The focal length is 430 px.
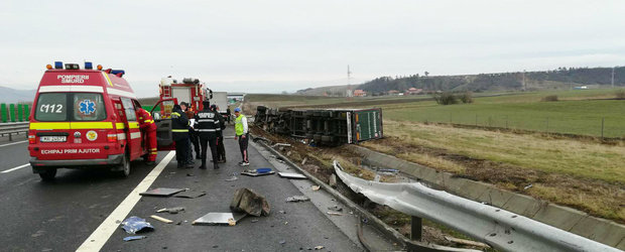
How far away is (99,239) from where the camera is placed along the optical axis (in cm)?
500

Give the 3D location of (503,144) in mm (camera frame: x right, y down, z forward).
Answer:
(8164, 797, 18266)

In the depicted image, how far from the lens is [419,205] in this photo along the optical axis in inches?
179

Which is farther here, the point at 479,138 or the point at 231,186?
the point at 479,138

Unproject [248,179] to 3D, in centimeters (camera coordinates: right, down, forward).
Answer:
(-136, 115, 909)

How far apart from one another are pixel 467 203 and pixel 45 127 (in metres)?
7.89

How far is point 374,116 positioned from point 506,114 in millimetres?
25134

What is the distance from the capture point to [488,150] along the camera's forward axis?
16500 millimetres

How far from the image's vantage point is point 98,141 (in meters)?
8.43

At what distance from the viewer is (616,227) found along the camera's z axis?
22.9ft

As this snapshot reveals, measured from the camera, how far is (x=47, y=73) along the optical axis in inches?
339

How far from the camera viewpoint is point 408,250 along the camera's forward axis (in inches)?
178

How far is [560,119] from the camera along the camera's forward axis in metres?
31.2

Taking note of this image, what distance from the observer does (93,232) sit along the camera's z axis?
17.3 ft

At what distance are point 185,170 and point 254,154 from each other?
11.8 feet

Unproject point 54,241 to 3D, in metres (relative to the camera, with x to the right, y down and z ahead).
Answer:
(-2.97, 1.33, 4.93)

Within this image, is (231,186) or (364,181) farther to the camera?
(231,186)

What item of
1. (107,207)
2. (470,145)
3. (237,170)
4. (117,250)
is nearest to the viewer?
(117,250)

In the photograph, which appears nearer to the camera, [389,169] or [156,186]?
[156,186]

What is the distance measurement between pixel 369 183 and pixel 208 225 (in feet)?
7.73

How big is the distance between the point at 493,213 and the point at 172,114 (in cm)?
883

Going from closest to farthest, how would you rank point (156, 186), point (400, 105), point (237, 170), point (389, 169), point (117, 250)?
point (117, 250) < point (156, 186) < point (237, 170) < point (389, 169) < point (400, 105)

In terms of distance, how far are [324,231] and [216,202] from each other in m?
2.34
